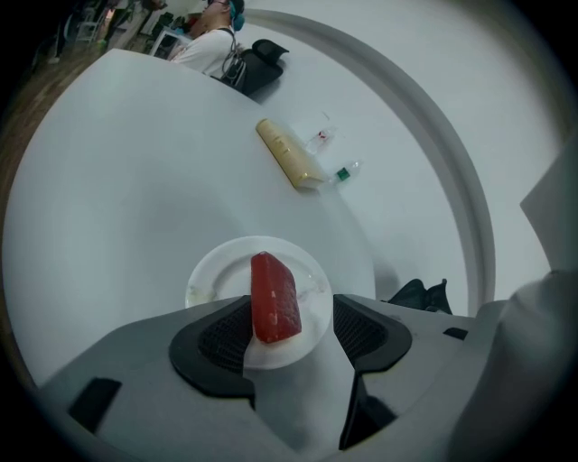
nearer to lens (the small green-capped bottle at (348, 172) / the tan book-like block at (289, 165)): The tan book-like block
the white plate at (212, 275) depth: 8.7 cm
the point at (312, 279) distance to camera: 17.4 cm
the point at (273, 162) observed depth: 29.6 cm
the point at (205, 267) depth (from camera): 8.5 cm
camera depth of the point at (192, 141): 14.0 cm
depth at the point at (389, 131): 56.5 cm
